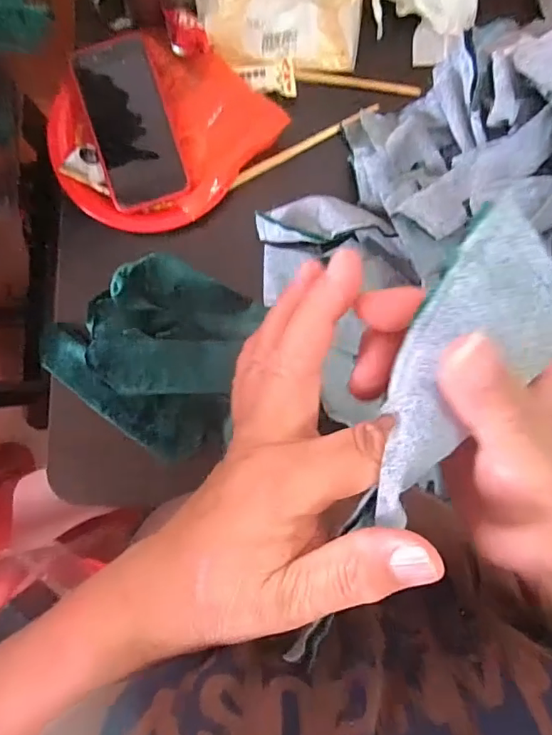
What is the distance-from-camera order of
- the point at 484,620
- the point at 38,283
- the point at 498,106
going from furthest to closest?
the point at 38,283, the point at 498,106, the point at 484,620

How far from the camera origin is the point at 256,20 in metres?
0.419

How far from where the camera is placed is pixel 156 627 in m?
0.204

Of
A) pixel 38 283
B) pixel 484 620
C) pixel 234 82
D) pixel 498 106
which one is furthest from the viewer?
pixel 38 283

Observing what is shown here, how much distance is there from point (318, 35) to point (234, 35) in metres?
0.072

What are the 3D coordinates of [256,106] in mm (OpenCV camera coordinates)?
(-16, -224, 433)

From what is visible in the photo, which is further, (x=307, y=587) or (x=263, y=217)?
(x=263, y=217)

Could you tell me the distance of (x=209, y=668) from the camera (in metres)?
0.199

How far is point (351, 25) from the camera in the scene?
425 mm

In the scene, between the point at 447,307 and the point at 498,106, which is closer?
the point at 447,307

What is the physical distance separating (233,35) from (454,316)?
1.279 ft

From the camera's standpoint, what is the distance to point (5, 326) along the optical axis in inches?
26.19

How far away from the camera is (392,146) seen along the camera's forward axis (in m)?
0.428

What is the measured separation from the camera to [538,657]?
0.627 ft

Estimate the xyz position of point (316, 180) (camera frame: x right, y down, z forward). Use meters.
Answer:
(0.037, -0.170, 0.460)

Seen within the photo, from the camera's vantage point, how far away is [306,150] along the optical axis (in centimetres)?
46.0

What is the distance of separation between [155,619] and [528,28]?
55.2 cm

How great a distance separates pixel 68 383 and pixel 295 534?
0.327 metres

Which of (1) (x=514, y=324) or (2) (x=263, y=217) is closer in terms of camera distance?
(1) (x=514, y=324)

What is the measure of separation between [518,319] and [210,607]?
0.150 meters

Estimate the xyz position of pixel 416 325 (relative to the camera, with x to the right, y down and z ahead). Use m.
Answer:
(0.049, -0.015, 0.176)

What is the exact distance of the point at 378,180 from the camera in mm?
436

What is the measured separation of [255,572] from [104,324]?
0.296 meters
